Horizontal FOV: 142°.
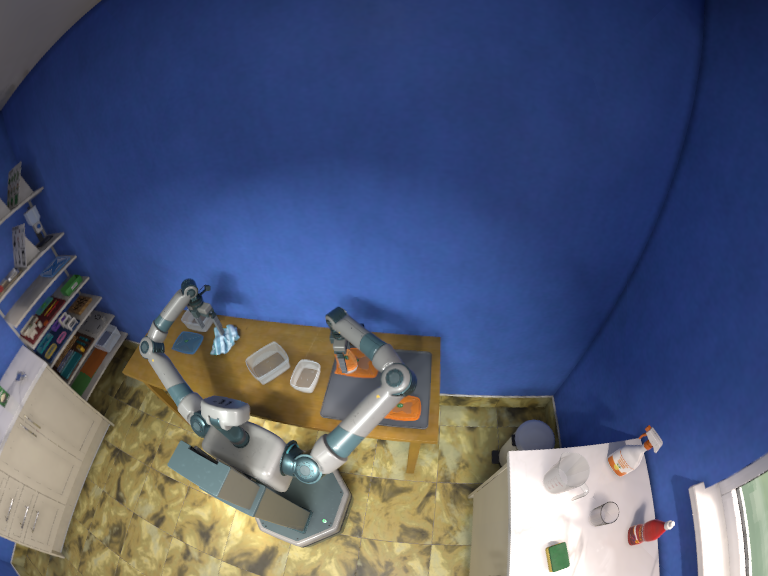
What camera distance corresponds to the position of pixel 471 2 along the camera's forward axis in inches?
23.16

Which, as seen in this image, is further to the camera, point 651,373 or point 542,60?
point 651,373

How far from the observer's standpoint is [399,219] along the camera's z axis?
112.8 centimetres

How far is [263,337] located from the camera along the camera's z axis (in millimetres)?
1561

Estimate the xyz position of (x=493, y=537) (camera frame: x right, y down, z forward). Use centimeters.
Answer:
(45.3, 103.2, 93.1)

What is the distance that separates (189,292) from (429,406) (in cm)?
112.3

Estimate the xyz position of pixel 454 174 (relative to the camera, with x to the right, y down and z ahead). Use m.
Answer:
(0.238, -0.383, 0.979)

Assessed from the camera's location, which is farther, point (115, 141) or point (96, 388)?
point (96, 388)

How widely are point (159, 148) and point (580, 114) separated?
1.622 m

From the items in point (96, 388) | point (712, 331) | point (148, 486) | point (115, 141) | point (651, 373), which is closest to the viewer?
point (712, 331)

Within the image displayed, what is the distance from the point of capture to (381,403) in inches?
35.51

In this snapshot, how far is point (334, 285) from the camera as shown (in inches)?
55.06

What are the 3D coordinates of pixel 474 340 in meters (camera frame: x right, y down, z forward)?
(0.466, 0.270, 1.533)

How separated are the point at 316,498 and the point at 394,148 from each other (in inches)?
65.49

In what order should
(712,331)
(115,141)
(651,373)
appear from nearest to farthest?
1. (712,331)
2. (651,373)
3. (115,141)

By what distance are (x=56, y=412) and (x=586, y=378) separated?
3.531 metres

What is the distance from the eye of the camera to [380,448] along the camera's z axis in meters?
1.807

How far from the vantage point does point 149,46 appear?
0.682m

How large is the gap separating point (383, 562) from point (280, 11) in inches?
97.75

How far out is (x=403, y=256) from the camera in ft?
4.069

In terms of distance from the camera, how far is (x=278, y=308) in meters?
1.565

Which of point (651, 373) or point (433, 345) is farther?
point (433, 345)

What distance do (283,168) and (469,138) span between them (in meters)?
0.660
